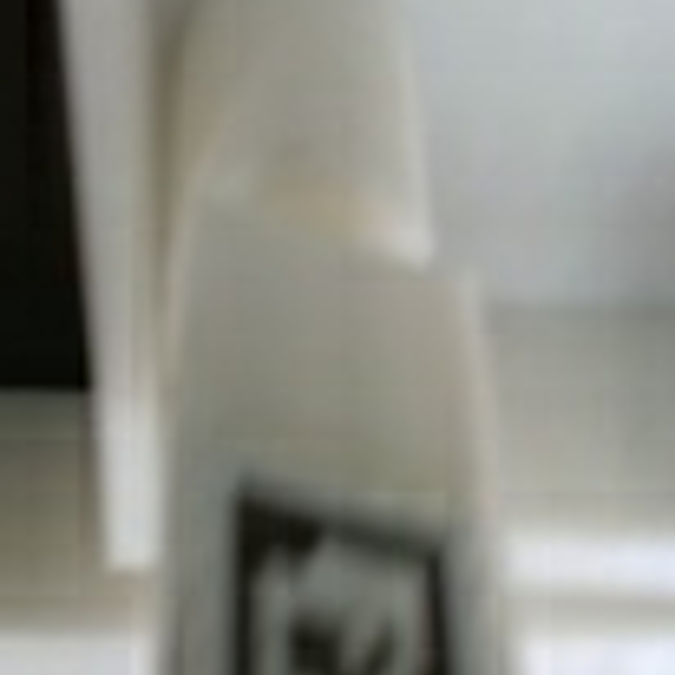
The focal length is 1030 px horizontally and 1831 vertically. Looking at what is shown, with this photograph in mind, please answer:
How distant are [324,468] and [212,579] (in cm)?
1.4

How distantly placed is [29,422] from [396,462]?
0.084m

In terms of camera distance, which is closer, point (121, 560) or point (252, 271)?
point (252, 271)

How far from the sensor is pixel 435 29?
0.475 ft

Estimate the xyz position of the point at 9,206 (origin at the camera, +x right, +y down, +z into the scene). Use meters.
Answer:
(-0.050, -0.011, 0.154)

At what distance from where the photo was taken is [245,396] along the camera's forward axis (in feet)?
0.344

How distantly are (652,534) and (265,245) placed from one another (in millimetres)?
65

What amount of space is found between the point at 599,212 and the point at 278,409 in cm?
7.1

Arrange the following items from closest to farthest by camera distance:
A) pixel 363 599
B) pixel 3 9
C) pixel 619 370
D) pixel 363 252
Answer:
1. pixel 363 599
2. pixel 363 252
3. pixel 3 9
4. pixel 619 370

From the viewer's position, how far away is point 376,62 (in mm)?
135

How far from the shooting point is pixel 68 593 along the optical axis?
5.98 inches

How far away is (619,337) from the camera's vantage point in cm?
16.6

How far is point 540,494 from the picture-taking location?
0.498ft

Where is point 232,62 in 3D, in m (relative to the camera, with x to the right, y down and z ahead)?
(-0.014, -0.020, 0.136)

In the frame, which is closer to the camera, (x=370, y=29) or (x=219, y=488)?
(x=219, y=488)

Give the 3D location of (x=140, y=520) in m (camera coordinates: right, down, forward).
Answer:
(-0.027, 0.014, 0.141)

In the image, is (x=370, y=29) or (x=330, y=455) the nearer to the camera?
(x=330, y=455)

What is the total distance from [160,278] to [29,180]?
0.034 metres

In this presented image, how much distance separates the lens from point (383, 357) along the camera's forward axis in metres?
0.111

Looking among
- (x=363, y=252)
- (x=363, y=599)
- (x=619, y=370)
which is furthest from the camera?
(x=619, y=370)

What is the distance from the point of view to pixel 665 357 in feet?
0.541

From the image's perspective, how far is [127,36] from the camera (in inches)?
4.51
